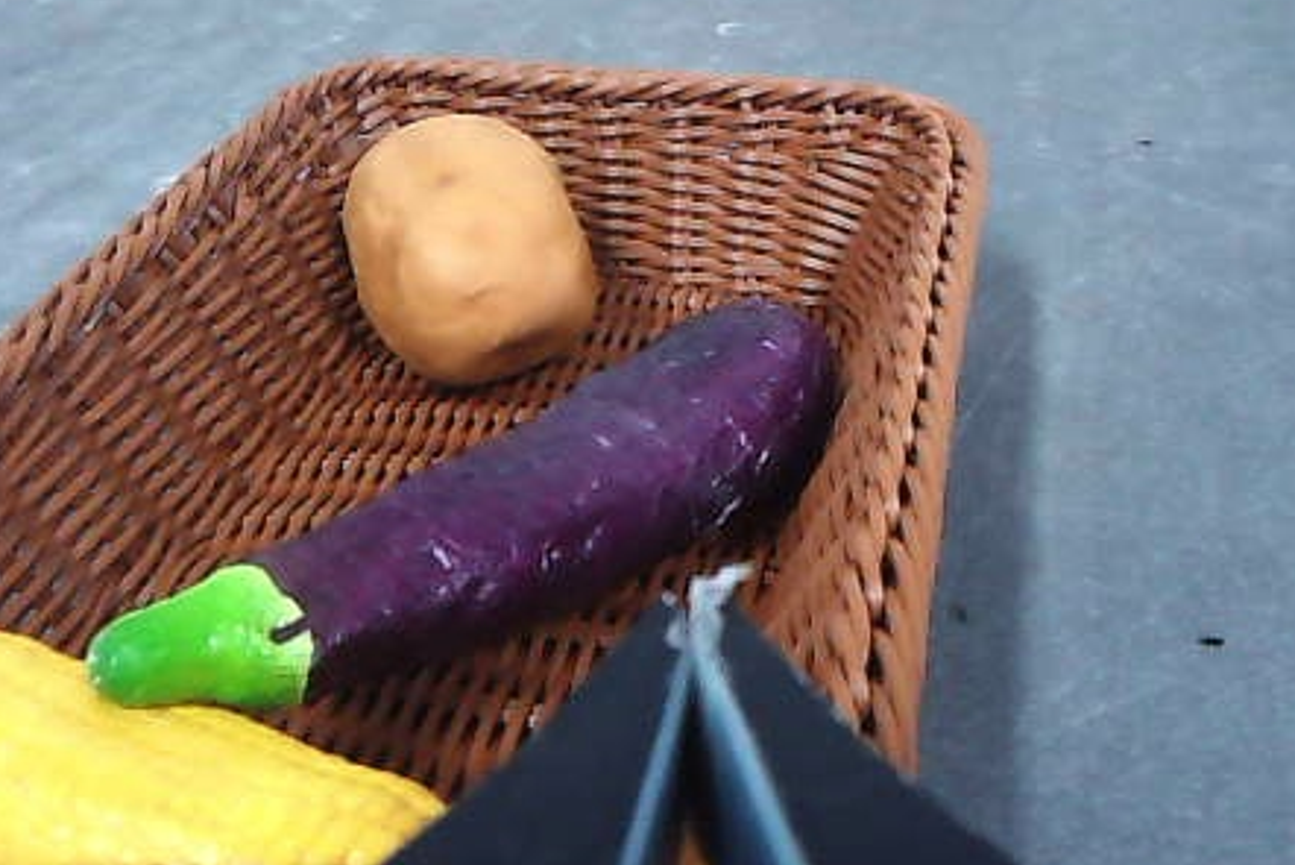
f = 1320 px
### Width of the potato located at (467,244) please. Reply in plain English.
Looks like 54 mm.

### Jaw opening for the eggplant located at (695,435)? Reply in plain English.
34 mm or so.

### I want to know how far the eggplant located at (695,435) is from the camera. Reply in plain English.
Looks like 267 mm.

